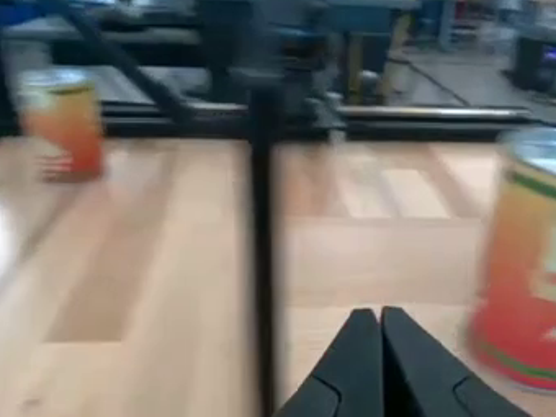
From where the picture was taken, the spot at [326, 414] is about 61 mm away.
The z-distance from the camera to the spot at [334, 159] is 642 mm.
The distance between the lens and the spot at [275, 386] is 184 mm.
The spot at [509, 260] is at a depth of 214 mm.
